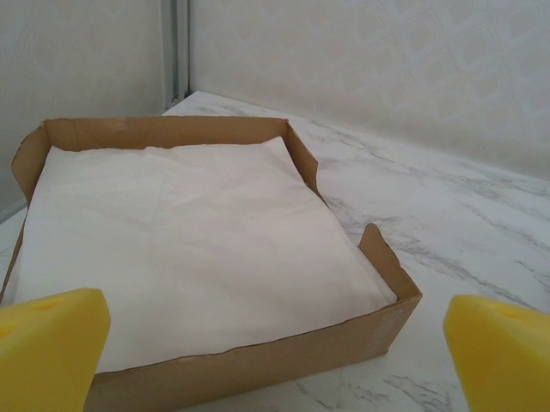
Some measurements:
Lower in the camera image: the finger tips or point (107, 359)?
point (107, 359)
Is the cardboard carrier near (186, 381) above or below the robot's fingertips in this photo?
below
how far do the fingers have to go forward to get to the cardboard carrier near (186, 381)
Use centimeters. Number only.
1.9
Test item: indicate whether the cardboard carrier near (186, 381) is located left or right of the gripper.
left
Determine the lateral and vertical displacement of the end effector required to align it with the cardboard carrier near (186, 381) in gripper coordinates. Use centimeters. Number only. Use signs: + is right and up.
(-3.9, -6.5)
